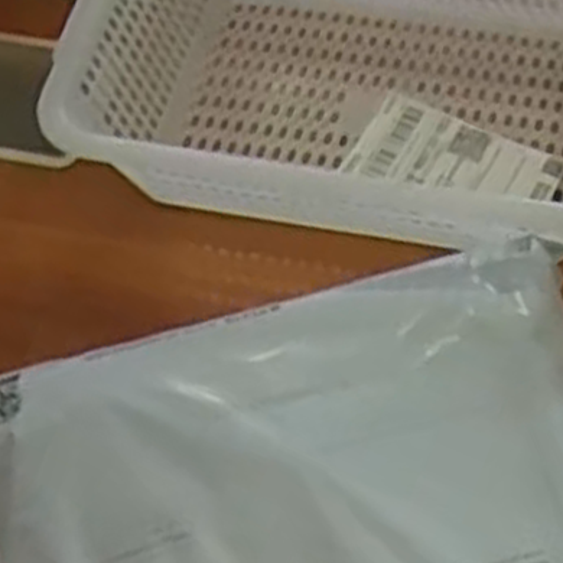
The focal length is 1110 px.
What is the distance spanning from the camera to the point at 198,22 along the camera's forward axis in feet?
2.558

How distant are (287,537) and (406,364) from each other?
0.106 metres

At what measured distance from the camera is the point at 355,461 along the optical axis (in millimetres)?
534

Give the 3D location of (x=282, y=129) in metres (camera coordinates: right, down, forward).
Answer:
(0.001, -0.101, 0.745)

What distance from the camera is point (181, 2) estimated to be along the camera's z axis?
2.500 ft

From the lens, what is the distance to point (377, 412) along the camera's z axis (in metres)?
0.546

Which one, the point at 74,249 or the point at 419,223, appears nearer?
the point at 419,223

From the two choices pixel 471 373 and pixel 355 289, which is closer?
pixel 471 373

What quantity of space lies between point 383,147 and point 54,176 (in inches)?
8.45

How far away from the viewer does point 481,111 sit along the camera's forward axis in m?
0.734

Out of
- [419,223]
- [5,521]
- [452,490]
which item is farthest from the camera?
[419,223]

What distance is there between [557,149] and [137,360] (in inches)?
11.99

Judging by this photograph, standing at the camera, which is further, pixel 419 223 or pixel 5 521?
pixel 419 223

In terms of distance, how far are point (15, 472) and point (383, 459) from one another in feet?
0.623

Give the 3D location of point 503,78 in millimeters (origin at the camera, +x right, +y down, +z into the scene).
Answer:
(150, -137, 748)

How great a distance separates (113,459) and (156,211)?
211mm

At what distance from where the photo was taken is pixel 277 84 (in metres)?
0.771

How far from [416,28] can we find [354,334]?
301 millimetres

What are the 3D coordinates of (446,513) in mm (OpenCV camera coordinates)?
(77, 109, 512)

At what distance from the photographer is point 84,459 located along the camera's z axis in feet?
1.847

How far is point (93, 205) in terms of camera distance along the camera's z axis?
73.5cm

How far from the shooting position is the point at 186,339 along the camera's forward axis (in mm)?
599

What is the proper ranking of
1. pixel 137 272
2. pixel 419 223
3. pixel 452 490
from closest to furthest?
1. pixel 452 490
2. pixel 419 223
3. pixel 137 272
